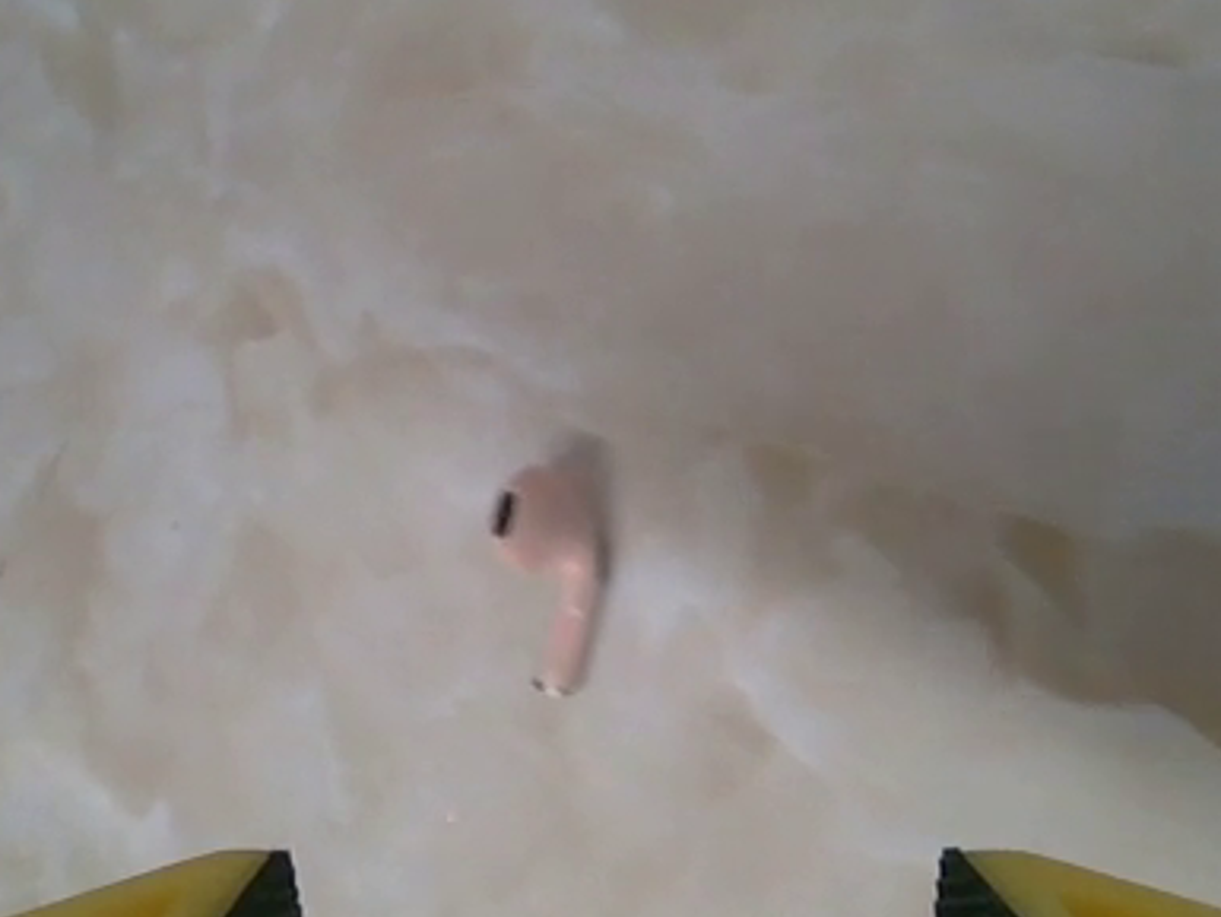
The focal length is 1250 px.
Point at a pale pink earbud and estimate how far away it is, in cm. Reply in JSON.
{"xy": [553, 531], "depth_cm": 17.8}
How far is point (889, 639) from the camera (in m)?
0.169
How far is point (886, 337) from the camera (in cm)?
17.6
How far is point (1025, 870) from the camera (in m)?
0.085
